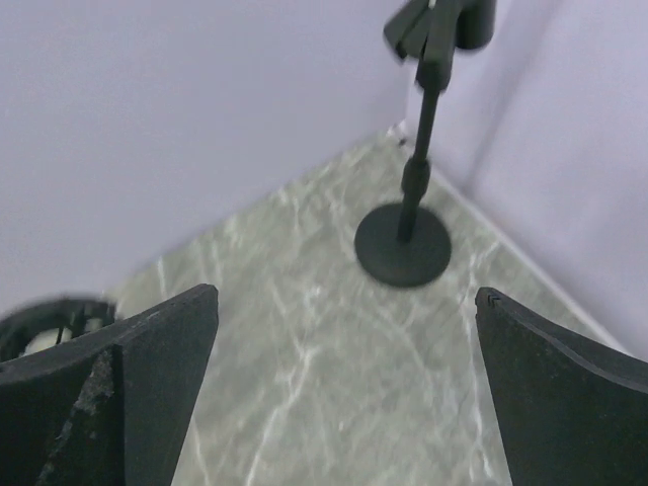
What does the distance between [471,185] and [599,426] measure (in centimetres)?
51.3

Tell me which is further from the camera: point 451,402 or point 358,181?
point 358,181

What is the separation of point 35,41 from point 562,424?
363 mm

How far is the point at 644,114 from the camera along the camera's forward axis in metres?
0.313

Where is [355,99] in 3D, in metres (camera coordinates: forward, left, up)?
(0.523, -0.039, 0.171)

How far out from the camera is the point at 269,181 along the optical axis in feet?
1.768

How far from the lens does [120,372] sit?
95mm

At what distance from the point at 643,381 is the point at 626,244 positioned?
0.401 m

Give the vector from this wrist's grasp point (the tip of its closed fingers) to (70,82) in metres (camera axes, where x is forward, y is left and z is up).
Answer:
(0.184, 0.191, 0.135)

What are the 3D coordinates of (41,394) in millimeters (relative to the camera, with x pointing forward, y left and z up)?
(73, 45, -24)

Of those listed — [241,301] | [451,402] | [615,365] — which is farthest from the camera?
[241,301]

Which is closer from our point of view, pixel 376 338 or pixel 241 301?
pixel 376 338

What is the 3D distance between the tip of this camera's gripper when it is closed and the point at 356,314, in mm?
325

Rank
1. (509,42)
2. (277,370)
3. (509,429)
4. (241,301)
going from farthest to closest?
(241,301) > (277,370) > (509,42) > (509,429)

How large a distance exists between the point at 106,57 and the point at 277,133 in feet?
0.629

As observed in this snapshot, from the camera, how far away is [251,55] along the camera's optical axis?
0.401m

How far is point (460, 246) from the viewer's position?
1.632 ft

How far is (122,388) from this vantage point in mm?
95

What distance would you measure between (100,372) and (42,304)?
24.3 cm

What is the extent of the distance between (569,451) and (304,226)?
1.501ft

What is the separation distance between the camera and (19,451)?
0.069 metres

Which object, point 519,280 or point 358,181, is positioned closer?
point 519,280

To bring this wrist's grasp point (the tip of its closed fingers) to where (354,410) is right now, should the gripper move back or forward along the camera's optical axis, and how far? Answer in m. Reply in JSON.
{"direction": "forward", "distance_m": 0.271}

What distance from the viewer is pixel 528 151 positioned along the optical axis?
1.431ft

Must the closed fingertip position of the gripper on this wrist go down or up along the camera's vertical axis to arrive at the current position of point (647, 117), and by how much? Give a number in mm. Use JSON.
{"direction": "up", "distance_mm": 114}

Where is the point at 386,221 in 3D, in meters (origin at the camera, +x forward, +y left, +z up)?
(0.501, -0.072, 0.025)

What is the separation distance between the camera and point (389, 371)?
436 mm
